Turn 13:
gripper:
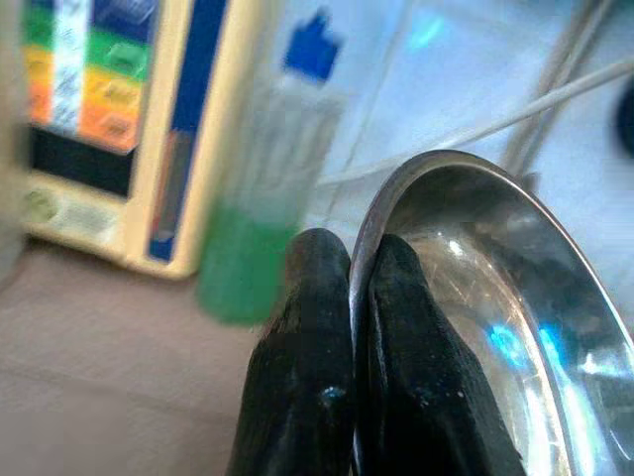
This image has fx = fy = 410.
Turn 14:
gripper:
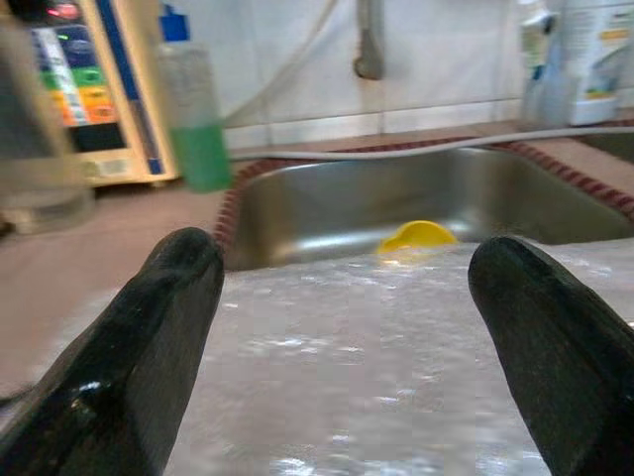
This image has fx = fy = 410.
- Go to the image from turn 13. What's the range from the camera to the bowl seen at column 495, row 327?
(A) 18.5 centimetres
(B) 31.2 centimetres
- (A) 18.5 centimetres
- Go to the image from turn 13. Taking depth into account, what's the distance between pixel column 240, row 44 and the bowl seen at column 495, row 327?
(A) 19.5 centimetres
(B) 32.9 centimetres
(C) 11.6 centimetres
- (A) 19.5 centimetres
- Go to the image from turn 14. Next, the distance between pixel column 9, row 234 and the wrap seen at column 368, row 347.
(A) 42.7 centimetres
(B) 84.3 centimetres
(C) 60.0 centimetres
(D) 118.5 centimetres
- (A) 42.7 centimetres
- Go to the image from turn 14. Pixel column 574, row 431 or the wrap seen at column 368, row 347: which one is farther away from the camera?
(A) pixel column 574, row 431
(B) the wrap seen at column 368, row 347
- (B) the wrap seen at column 368, row 347
